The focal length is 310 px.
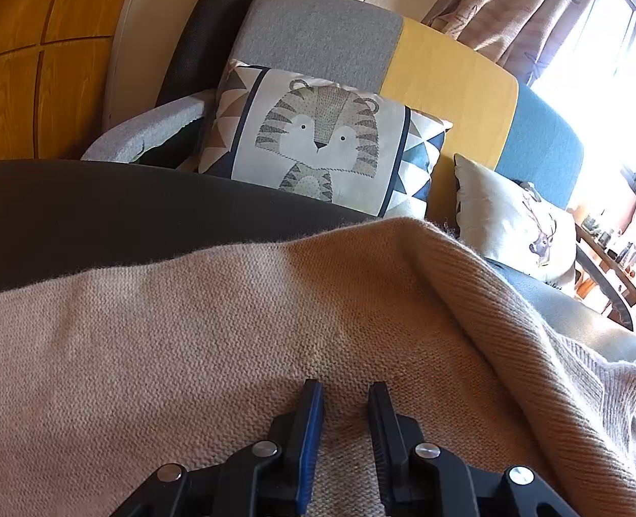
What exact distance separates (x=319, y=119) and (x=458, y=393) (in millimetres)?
583

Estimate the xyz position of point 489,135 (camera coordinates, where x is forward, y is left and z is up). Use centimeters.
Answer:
(71.0, -45.2, 35.4)

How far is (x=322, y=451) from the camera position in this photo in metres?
0.09

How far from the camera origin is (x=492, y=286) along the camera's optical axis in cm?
13.6

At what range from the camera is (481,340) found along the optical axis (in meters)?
0.13

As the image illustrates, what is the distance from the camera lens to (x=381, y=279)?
0.526 feet

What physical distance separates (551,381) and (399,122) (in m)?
0.62

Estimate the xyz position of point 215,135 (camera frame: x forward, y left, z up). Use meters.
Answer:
(0.585, 0.212, 0.259)

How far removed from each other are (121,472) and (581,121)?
65.71 inches

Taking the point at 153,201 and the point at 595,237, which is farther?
the point at 595,237

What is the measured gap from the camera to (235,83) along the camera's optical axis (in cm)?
57.4

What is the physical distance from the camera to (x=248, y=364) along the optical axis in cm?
11.3

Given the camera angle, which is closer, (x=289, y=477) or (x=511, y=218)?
(x=289, y=477)

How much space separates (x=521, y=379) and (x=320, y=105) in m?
0.61

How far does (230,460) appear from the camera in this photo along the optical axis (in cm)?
6.5

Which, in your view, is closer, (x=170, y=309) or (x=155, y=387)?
(x=155, y=387)

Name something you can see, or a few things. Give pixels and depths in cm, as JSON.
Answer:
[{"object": "ribbed sleeve", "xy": [519, 359], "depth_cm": 11.6}, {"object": "sweater", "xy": [159, 359], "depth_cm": 10.4}, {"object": "tiger cushion", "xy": [321, 136], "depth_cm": 59.1}]

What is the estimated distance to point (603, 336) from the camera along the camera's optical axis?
272 mm
